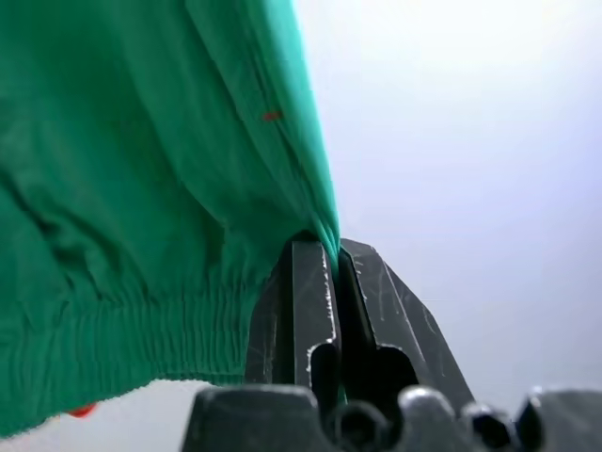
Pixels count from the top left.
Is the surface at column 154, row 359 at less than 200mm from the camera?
yes
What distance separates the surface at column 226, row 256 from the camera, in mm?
112mm
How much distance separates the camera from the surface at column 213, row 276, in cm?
11.5cm
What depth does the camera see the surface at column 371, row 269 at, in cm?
7.4cm
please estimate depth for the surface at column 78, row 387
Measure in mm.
119mm
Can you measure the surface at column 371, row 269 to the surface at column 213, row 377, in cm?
7.0cm
